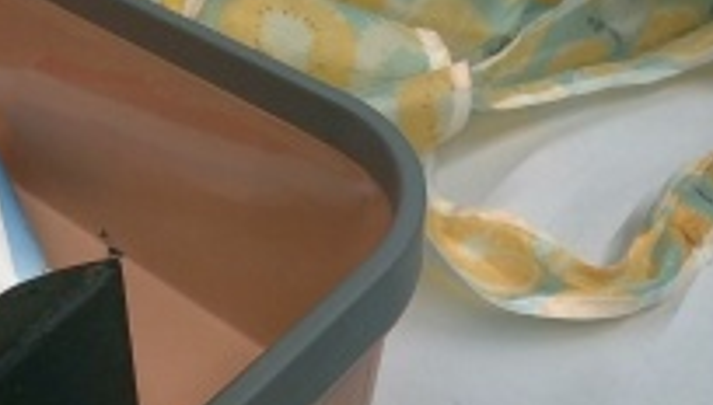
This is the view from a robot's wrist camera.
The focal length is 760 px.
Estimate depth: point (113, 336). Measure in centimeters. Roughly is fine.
8 cm
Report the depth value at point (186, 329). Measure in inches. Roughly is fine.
9 in
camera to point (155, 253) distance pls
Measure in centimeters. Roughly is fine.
23 cm
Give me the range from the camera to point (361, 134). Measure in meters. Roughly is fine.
0.15 m
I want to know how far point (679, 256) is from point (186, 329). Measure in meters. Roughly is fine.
0.16 m
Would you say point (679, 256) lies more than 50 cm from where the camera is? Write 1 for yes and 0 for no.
0
